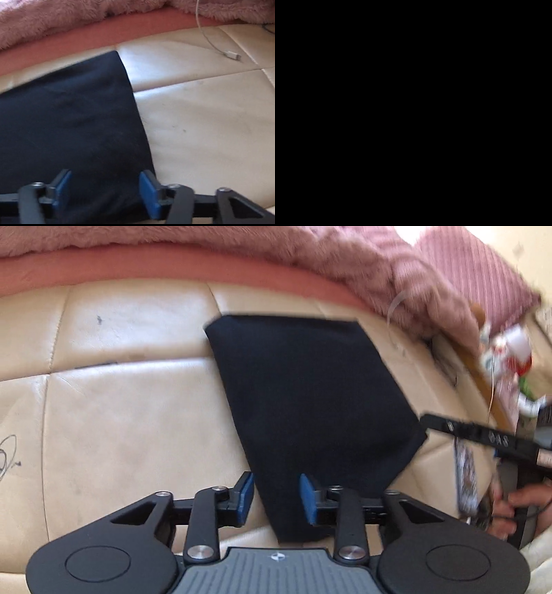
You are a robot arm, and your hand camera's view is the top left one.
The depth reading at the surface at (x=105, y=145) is 7.0 inches.
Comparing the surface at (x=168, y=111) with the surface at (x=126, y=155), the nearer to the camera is the surface at (x=126, y=155).
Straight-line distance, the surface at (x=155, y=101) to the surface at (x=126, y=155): 4.6 inches.
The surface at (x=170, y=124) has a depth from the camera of 9.8 inches.
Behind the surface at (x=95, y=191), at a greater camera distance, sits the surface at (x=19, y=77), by 8.9 inches.
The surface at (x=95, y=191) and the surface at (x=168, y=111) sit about 5.4 inches from each other.
